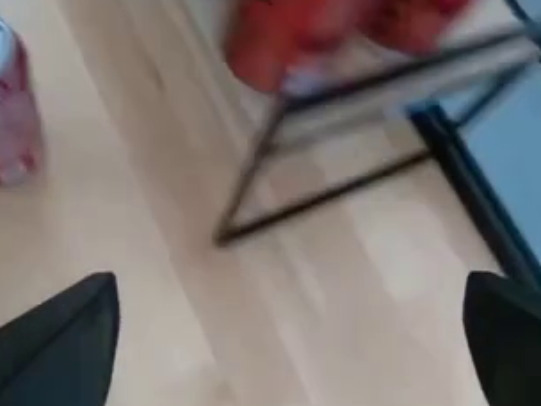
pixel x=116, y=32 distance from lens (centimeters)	47
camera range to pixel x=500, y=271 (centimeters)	47
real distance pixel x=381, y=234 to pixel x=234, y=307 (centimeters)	13
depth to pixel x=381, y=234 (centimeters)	46
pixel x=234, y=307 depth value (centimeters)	40
